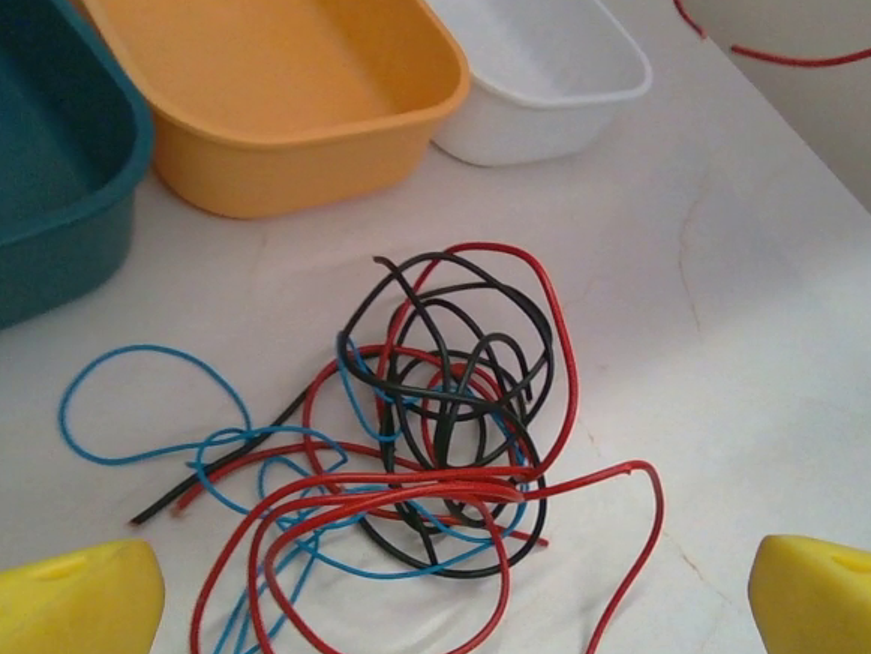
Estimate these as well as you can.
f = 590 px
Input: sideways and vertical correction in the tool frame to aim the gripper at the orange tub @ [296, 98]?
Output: Shift 8.9 centimetres left and 5.6 centimetres up.
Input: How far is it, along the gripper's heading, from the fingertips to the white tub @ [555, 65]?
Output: 42.5 centimetres more.
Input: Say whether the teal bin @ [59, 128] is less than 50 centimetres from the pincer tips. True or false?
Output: True.
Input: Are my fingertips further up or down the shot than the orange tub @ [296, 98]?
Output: In the shot, the fingertips appear further down.
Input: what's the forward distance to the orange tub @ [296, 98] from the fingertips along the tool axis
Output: 29.5 centimetres forward.
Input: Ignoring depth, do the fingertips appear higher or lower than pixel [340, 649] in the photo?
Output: The fingertips are higher in the photo.
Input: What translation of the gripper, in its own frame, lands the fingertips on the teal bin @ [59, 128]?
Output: Shift 17.8 centimetres left, 4.8 centimetres up and 21.1 centimetres forward.
